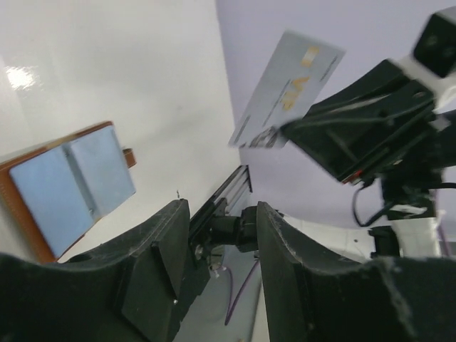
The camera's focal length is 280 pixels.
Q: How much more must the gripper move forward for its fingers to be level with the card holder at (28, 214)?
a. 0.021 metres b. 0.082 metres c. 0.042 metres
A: c. 0.042 metres
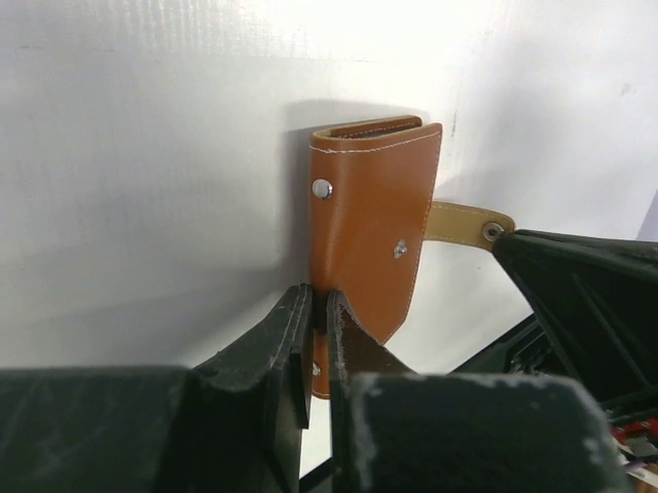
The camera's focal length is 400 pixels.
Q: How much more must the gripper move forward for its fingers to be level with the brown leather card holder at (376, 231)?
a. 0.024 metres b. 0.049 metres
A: a. 0.024 metres
